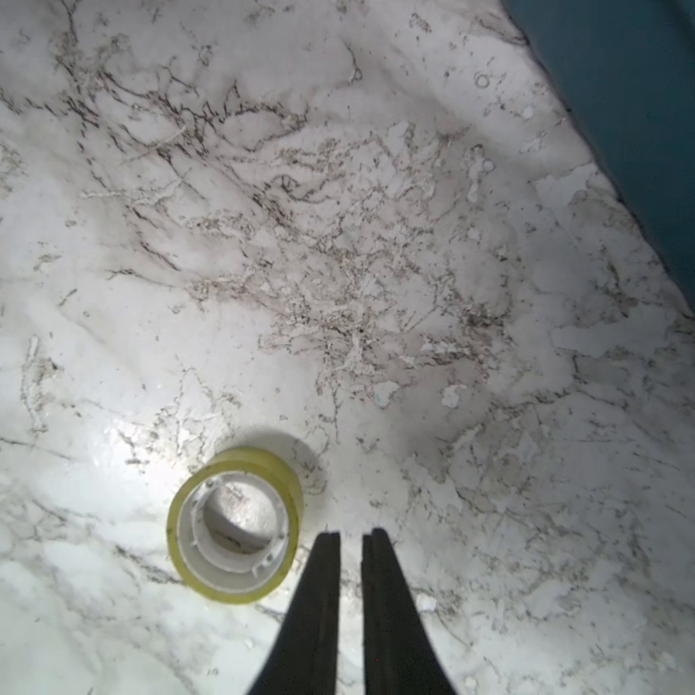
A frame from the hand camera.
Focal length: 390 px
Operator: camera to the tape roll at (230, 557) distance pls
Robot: Close to 5.5 in.
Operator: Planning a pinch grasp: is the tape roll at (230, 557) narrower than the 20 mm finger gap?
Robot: no
